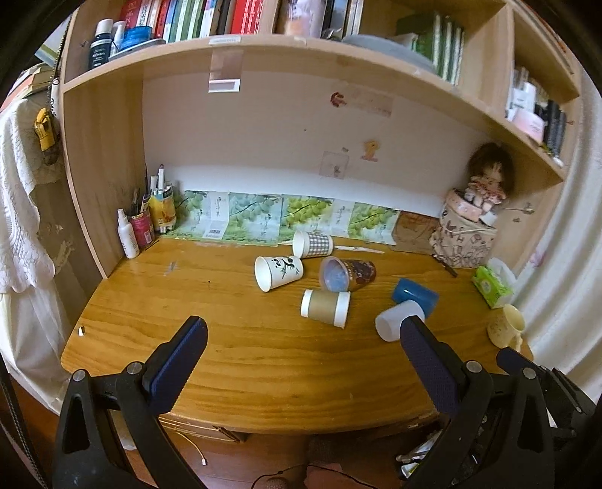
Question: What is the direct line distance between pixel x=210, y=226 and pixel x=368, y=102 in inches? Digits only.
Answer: 21.6

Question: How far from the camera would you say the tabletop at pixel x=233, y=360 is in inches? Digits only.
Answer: 13.2

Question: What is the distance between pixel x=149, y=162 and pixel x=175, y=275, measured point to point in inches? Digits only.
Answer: 13.9

